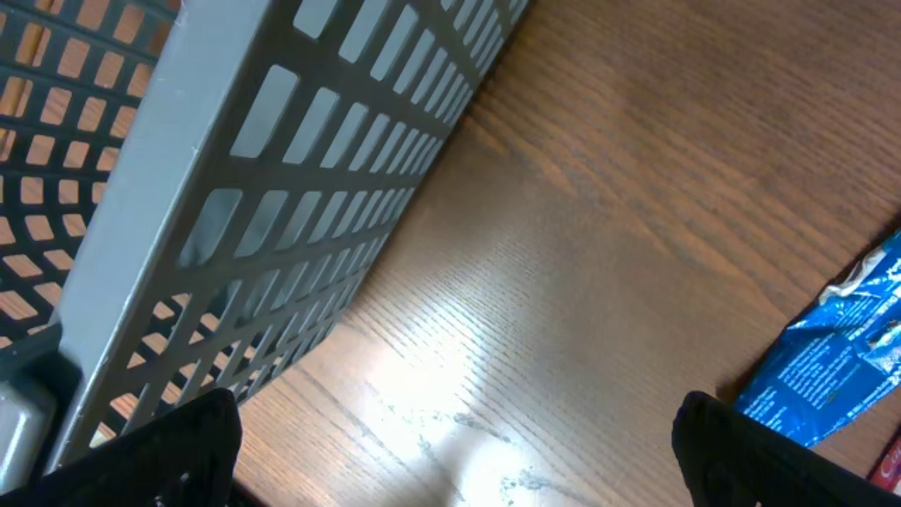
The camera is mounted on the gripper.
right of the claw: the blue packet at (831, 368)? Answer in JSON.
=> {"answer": true}
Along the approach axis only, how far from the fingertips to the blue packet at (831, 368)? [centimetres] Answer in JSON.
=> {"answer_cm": 14.7}
